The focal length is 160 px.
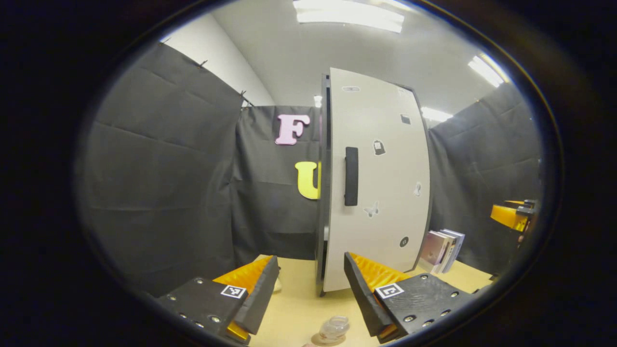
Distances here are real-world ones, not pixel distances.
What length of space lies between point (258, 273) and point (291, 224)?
233 mm

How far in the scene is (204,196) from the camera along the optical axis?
0.827ft

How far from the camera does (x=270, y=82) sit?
2.622ft

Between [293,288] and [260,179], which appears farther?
[260,179]

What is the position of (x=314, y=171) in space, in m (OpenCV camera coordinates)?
(0.013, -0.012, 0.357)

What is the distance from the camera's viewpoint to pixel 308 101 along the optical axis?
106.6 centimetres

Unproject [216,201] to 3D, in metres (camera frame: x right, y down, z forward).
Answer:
(-0.192, 0.060, 0.277)

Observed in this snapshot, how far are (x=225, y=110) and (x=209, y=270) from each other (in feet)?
1.40

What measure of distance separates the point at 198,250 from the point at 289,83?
41.01 inches

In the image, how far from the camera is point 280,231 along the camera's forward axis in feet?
1.04

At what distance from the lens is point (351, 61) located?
0.58 meters

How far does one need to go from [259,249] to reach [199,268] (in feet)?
0.50

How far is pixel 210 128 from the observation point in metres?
0.28

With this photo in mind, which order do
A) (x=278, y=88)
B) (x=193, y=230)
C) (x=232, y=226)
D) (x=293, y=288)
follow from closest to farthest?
(x=293, y=288) < (x=193, y=230) < (x=232, y=226) < (x=278, y=88)

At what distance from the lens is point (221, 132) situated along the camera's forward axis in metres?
0.31

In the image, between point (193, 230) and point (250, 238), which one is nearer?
point (193, 230)

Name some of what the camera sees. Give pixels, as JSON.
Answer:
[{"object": "coaster", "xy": [315, 341]}, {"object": "clear bottle", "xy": [333, 329]}, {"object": "pale door", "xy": [381, 193]}, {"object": "black handle", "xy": [351, 175]}]

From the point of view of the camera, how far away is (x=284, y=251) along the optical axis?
0.31 metres
